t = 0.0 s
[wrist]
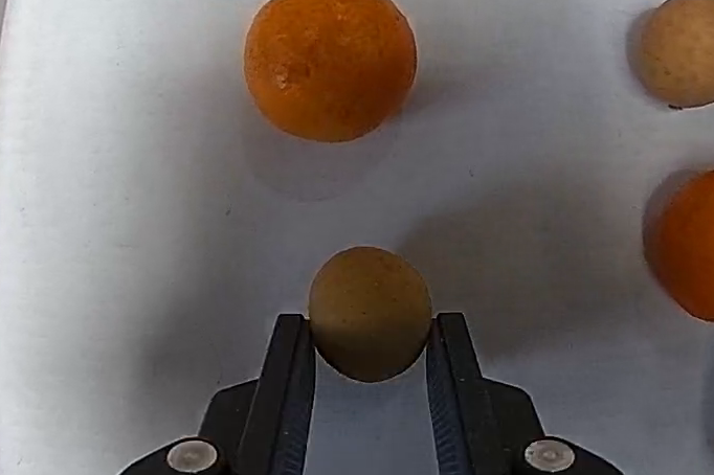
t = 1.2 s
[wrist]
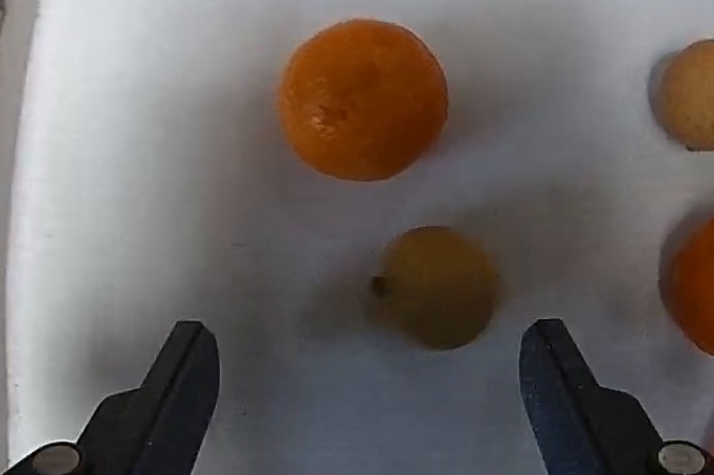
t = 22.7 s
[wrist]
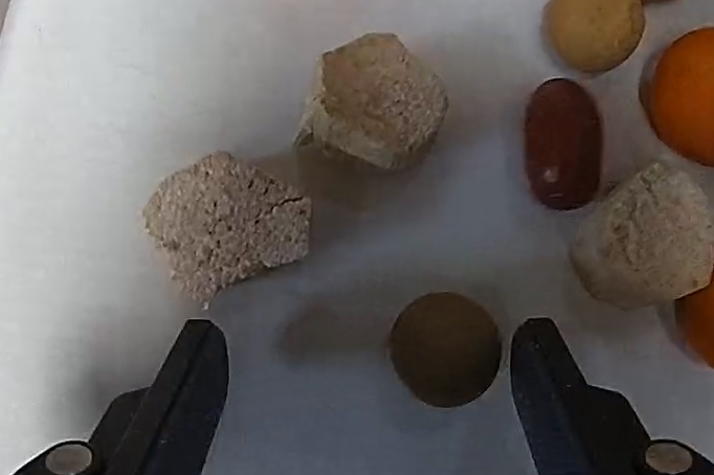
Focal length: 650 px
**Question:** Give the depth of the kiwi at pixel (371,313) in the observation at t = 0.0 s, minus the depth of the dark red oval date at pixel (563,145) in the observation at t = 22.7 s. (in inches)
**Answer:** -0.8 in

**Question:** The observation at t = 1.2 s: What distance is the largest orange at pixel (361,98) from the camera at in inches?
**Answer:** 4.6 in

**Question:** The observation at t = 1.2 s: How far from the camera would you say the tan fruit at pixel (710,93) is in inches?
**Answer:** 5.0 in

